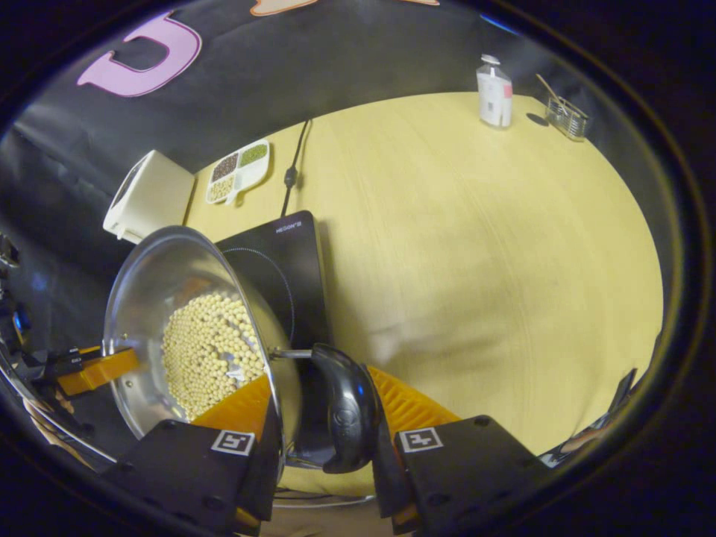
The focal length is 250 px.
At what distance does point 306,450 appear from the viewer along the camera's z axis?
0.468 feet

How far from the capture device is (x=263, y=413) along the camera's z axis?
80 millimetres

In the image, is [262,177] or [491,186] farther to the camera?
[262,177]

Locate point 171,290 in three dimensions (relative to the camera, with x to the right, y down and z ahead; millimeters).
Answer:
(-192, 25, 192)

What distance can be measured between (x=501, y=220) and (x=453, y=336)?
0.570ft

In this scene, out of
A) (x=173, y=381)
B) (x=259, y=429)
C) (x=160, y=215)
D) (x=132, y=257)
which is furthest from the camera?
(x=160, y=215)

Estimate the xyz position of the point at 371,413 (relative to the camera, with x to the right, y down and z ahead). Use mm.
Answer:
(8, 69, 84)

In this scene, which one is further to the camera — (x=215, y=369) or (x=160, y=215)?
(x=160, y=215)

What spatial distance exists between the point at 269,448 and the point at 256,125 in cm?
58.3

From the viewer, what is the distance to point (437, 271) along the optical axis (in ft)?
0.867

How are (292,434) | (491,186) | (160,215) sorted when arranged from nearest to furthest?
(292,434)
(491,186)
(160,215)

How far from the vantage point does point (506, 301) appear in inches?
9.09

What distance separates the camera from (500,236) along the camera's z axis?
0.841 feet

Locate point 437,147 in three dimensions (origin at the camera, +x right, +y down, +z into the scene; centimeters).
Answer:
(13.5, -21.7, 32.3)

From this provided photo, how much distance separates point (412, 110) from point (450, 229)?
1.034 ft

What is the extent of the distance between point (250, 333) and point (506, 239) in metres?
0.301

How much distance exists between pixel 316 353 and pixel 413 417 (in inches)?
2.22

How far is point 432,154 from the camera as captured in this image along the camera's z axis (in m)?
0.321

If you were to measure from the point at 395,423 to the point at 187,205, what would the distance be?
60.4 centimetres

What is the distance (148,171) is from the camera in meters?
0.314

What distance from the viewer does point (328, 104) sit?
0.392 metres

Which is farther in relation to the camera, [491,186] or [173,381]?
[491,186]

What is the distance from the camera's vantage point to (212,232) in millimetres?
387
